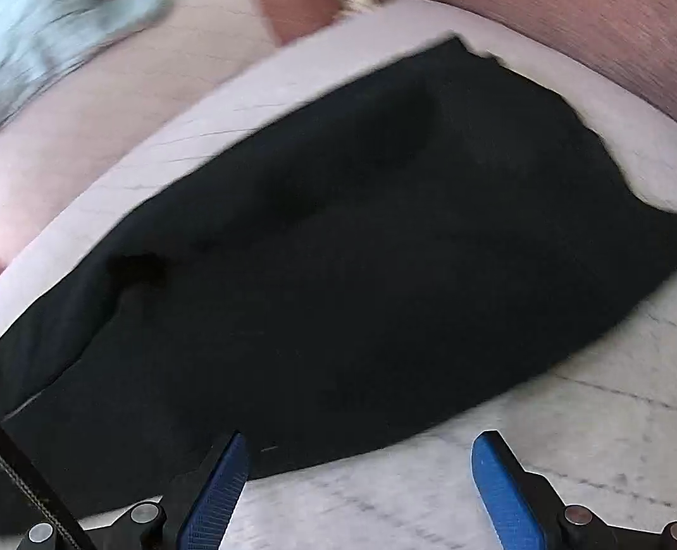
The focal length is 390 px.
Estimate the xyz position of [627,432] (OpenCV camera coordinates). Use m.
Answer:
(0.096, 0.049, 0.094)

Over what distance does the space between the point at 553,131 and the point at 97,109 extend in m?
0.553

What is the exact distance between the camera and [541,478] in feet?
0.242

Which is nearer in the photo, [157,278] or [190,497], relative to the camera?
[190,497]

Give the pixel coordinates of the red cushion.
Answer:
[650,55]

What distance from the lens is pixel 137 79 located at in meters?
0.432

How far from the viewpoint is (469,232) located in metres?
0.153

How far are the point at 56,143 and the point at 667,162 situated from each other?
0.688m

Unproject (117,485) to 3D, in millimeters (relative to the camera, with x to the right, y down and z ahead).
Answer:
(-119, 105, 157)

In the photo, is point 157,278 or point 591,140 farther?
point 157,278

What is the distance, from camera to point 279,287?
6.96 inches

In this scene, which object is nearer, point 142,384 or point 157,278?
point 142,384

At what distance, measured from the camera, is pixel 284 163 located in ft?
0.637

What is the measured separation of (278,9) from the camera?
419 mm

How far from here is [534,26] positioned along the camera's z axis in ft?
1.006

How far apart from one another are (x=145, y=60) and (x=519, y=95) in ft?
1.547

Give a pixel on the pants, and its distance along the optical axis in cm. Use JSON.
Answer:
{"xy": [340, 251], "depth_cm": 17.3}

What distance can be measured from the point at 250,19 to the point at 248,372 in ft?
1.533

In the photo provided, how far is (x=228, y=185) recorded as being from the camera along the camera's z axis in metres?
0.201
